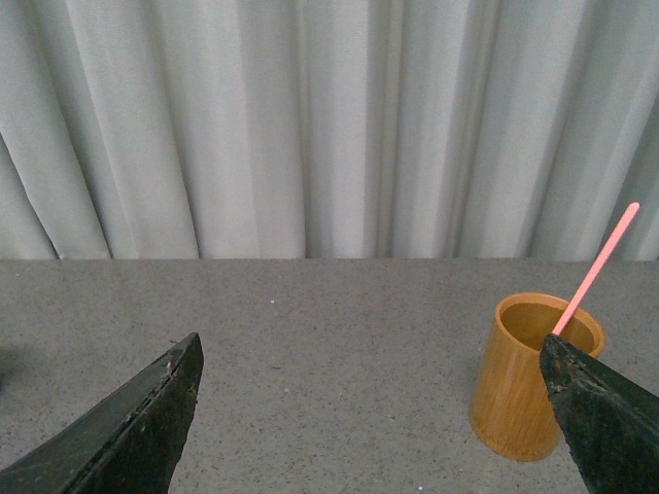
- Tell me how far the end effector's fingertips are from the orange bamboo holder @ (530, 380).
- Estimated at 27.1 centimeters.
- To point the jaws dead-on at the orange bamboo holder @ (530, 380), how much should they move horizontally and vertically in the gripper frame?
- It's 14.7 centimeters right and 17.4 centimeters down in the gripper's frame.
